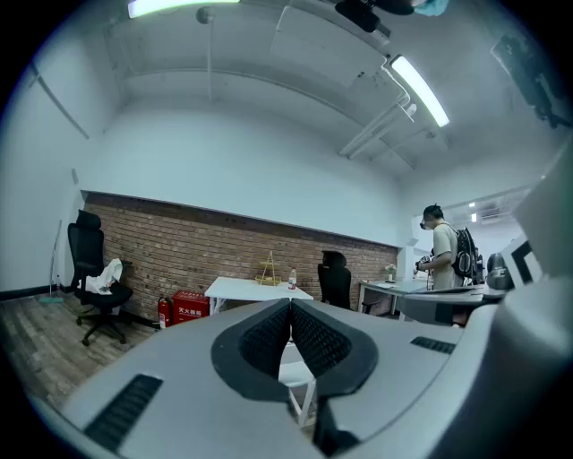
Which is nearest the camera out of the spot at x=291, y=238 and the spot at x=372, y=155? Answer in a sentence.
That's the spot at x=291, y=238.
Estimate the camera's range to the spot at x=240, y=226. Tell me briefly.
Depth: 1.46 m.
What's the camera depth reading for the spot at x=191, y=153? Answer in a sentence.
It's 1.22 m away.
